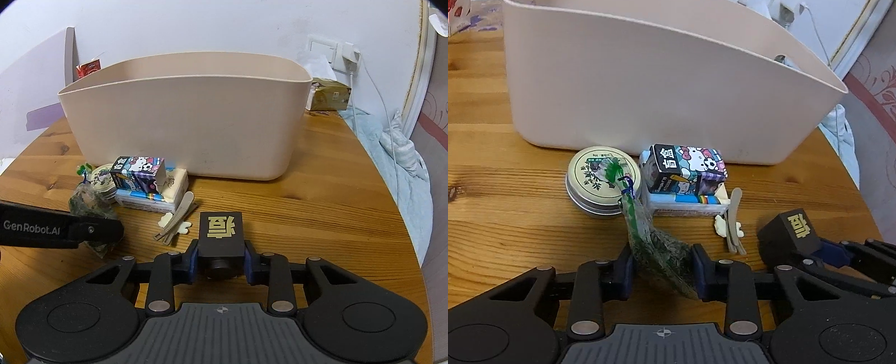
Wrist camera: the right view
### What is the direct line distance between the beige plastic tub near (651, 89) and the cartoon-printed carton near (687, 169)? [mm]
About 54 millimeters.

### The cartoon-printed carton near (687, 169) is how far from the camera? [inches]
About 6.6 inches.

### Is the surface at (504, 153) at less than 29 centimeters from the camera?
Yes.

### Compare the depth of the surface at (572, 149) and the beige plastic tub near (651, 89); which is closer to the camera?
The beige plastic tub near (651, 89).

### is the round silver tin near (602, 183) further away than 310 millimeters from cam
No.

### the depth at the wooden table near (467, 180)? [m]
About 0.156 meters.

